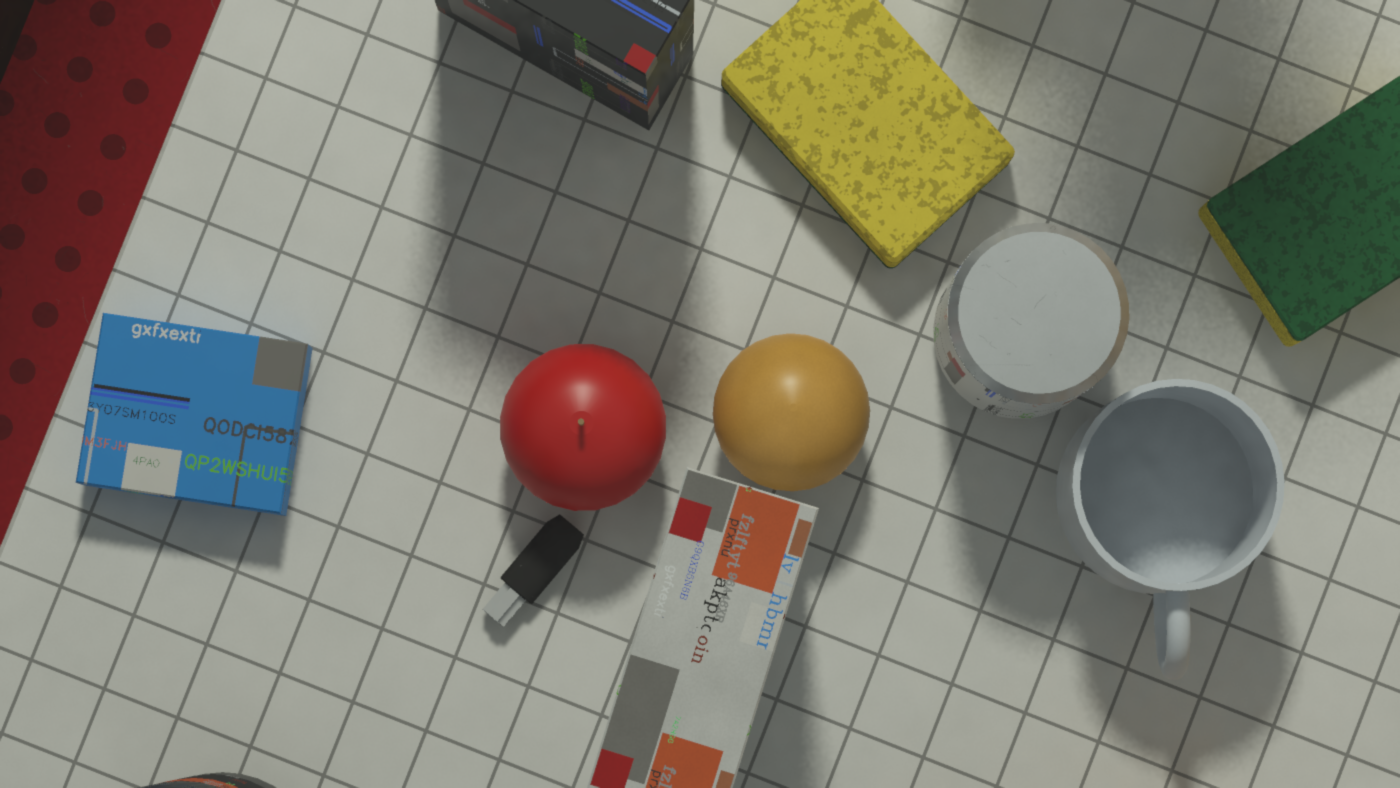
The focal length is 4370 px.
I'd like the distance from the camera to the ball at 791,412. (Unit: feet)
6.0 ft
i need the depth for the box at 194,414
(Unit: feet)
6.1 ft
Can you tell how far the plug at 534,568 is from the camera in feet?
6.1 ft
